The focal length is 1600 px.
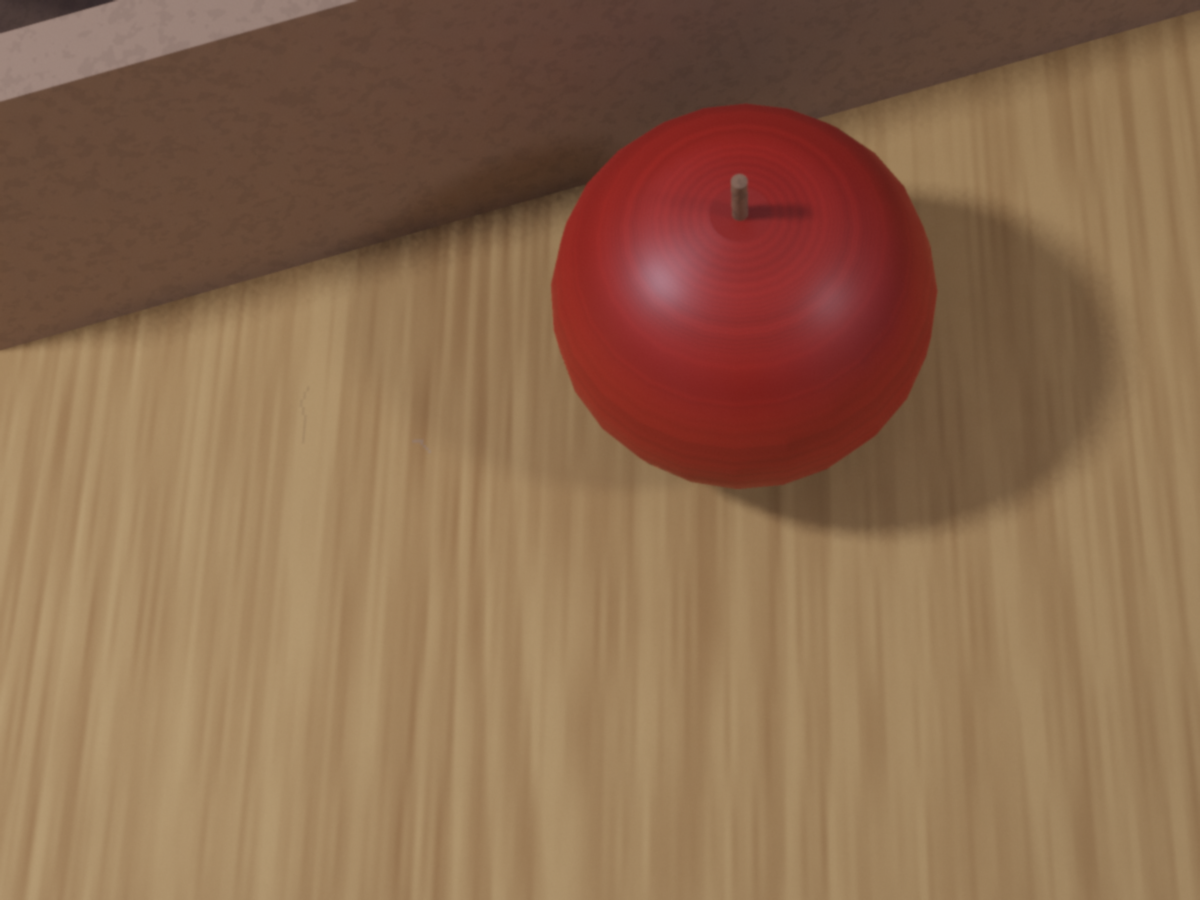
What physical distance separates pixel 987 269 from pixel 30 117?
176mm

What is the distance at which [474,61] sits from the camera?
27.6 cm

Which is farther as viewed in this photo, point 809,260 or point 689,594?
point 689,594

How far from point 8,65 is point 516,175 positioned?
3.85 inches

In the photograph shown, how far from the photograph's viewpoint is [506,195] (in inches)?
12.57

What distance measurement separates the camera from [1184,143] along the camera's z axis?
31.4 centimetres

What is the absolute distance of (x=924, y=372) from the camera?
303 millimetres

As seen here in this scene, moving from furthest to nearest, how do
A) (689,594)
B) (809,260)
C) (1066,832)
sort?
(689,594)
(1066,832)
(809,260)

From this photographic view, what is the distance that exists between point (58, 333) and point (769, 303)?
15.6 centimetres

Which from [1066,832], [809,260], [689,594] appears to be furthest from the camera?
[689,594]

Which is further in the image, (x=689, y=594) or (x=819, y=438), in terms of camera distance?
(x=689, y=594)

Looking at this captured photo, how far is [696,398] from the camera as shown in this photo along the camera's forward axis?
25.2cm

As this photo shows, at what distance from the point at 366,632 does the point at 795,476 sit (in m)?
0.086

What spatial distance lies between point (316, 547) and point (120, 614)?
0.039 m

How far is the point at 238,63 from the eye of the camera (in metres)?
0.260

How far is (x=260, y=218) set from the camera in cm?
30.3

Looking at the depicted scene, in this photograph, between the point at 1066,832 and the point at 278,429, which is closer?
the point at 1066,832

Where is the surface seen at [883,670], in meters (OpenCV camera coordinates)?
(0.050, 0.039, 0.284)

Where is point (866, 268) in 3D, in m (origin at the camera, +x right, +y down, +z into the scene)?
(0.042, -0.028, 0.250)

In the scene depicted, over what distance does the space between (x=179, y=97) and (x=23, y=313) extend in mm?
72

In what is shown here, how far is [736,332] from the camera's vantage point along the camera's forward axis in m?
0.247

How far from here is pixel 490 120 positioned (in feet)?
0.963

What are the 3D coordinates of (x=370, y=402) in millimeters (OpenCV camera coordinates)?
(-45, -9, 311)
